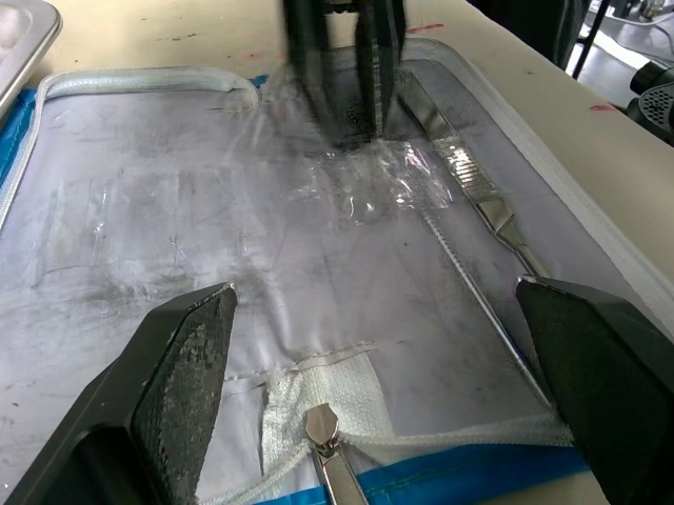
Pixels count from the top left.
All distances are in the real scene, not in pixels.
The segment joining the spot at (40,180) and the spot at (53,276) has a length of 0.05 meters.
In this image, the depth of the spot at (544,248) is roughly 0.11 meters.
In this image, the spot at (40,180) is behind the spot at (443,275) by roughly 0.03 meters.
